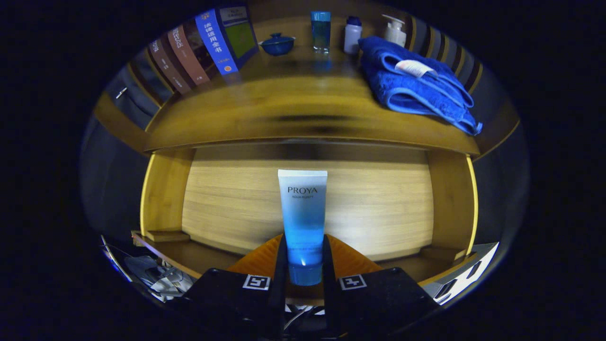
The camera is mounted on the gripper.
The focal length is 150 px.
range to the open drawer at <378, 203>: 0.212 meters.
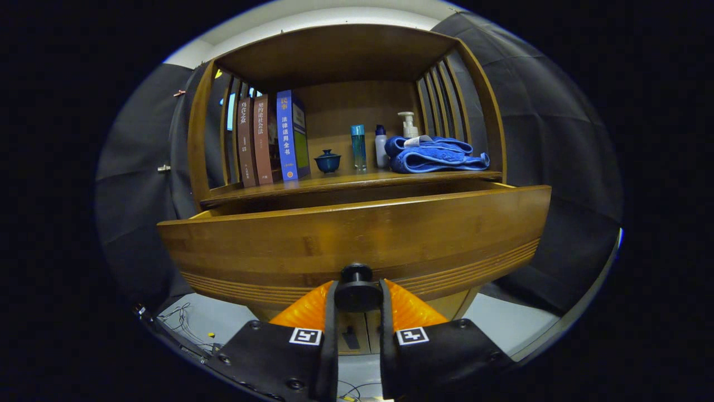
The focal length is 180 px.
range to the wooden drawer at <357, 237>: 0.136 meters.
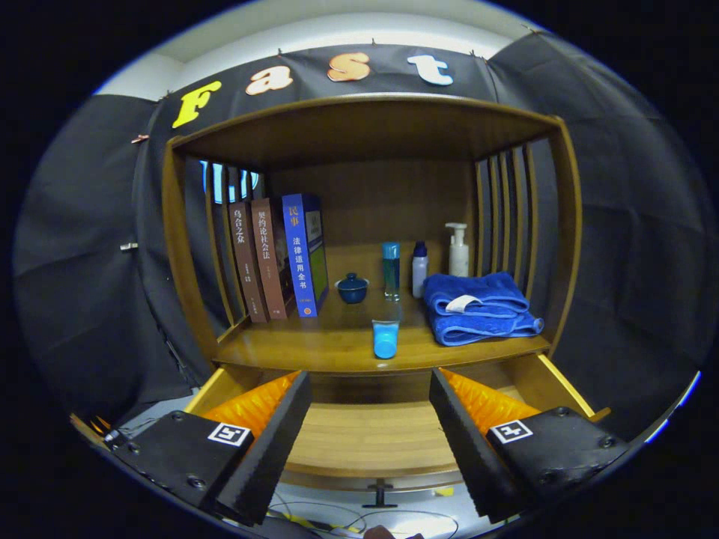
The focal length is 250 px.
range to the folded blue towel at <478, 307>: 0.329 meters.
